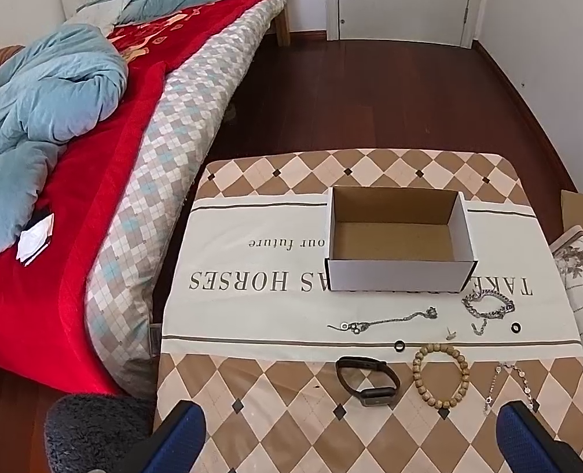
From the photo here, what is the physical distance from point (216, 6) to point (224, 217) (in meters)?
1.308

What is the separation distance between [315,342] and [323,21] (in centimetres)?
218.1

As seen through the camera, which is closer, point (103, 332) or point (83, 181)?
point (103, 332)

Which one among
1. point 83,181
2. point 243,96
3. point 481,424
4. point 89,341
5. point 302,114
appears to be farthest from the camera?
point 243,96

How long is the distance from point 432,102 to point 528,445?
1686 mm

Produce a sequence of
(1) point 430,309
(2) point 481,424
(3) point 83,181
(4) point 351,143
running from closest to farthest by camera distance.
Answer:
(2) point 481,424, (1) point 430,309, (3) point 83,181, (4) point 351,143

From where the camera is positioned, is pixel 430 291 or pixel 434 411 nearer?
pixel 434 411

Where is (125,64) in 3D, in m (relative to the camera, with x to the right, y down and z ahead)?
(-0.440, -0.459, 0.777)

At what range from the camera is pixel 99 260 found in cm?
50.8

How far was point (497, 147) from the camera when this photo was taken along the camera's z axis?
1266 mm

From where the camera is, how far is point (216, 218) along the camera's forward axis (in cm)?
56.2

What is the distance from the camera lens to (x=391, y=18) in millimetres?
1884

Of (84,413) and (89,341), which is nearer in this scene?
(84,413)

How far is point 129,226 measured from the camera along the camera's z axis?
0.560 m

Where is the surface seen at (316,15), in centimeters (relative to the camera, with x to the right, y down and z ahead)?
(9.6, -142.0, 194.4)

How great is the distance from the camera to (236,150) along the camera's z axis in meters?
1.406

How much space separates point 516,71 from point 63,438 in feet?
6.769

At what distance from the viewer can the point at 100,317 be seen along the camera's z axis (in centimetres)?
47.2

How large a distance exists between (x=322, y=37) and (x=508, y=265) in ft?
6.919

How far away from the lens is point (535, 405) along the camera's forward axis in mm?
312

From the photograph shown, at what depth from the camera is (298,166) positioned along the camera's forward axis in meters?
0.609

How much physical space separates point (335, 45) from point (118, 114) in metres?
1.661

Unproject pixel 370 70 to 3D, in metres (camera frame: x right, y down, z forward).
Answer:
(0.383, -0.910, 1.733)
